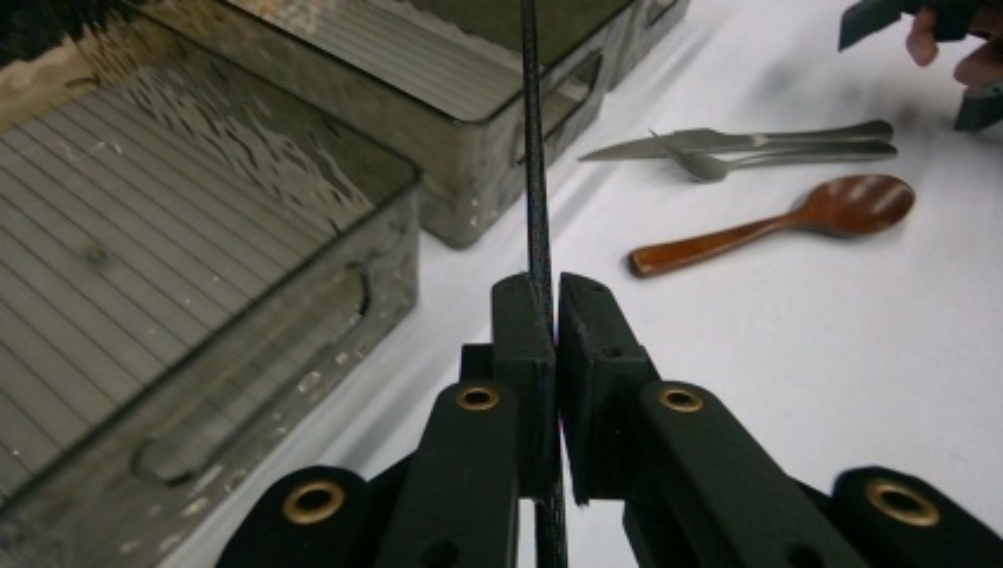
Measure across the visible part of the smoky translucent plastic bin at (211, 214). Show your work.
Actual span ≈ 17.9 cm
Opposite edges: (209, 53), (209, 510)
Span in the image = 510 - 53 = 457 px
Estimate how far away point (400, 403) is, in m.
0.210
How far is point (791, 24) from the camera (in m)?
0.429
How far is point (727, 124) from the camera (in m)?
0.341
